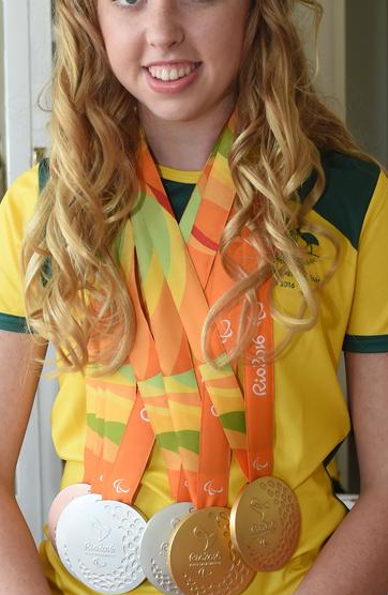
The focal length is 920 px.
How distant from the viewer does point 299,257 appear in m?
1.11

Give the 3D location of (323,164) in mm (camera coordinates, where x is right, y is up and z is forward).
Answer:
(171, 176, 1202)

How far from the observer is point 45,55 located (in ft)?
6.90

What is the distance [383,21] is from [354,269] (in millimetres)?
3791

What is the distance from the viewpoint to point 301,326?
1.09 meters

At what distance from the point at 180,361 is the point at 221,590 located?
0.27m

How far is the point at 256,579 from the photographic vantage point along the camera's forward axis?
44.4 inches

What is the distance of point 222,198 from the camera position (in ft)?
3.77

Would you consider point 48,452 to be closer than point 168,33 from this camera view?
No

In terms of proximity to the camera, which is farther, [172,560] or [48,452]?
[48,452]

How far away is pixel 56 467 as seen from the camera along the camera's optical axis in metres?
2.29

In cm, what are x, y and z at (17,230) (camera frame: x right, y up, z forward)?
(-23, 9, 118)

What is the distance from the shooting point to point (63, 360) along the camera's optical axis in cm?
115

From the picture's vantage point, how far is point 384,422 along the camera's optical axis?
115 centimetres

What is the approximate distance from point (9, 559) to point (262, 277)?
0.46 meters

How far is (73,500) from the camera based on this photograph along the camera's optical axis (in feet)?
3.72

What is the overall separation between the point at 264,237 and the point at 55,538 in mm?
460

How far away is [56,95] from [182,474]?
520 millimetres

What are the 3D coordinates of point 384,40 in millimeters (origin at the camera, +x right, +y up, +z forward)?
(976, 1320, 4610)

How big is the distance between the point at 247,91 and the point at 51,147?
0.88 feet

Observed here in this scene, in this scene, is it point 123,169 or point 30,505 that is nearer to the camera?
point 123,169
